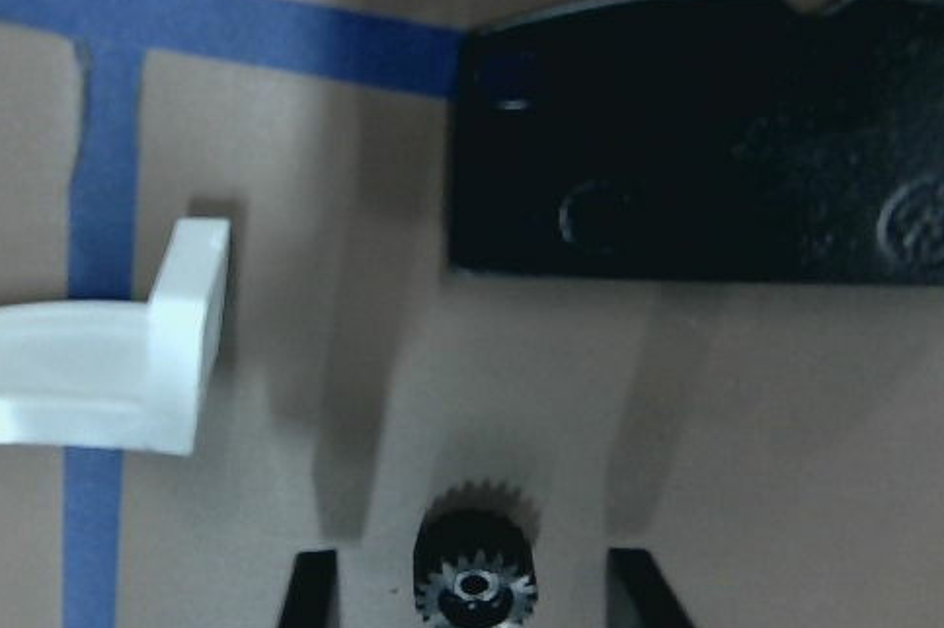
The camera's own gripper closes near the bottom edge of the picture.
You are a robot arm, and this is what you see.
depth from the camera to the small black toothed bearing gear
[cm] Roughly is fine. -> 16 centimetres
